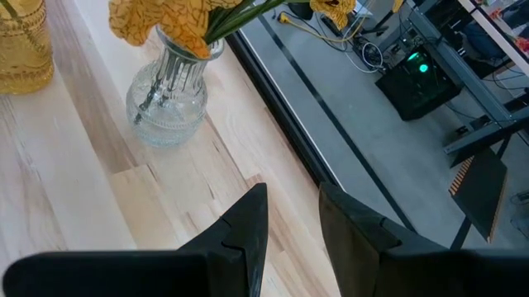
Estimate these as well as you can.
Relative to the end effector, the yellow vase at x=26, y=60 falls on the left.
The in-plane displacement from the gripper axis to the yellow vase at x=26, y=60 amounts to 7.7 inches left and 1.9 inches up.
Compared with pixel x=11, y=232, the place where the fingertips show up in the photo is higher.
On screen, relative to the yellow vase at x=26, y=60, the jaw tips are lower.
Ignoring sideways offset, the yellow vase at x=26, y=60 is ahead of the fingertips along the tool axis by 4.6 inches.
